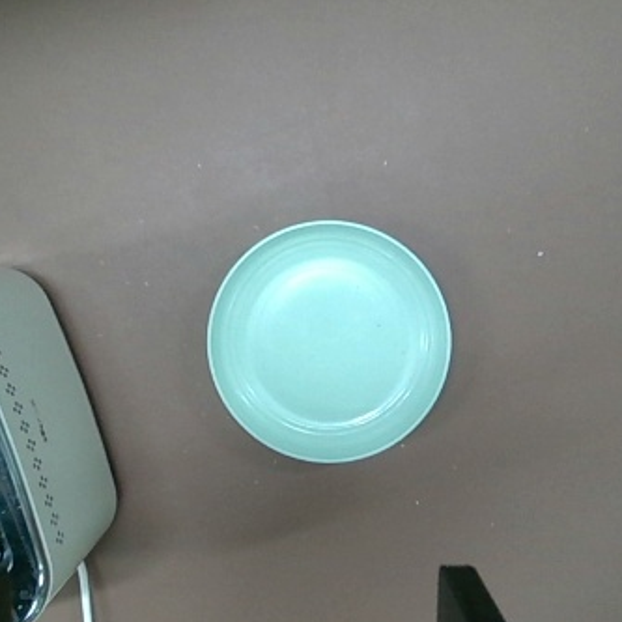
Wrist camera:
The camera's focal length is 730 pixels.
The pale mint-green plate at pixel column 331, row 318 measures 19.8cm across.
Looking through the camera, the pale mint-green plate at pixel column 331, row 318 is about 60.4cm away.
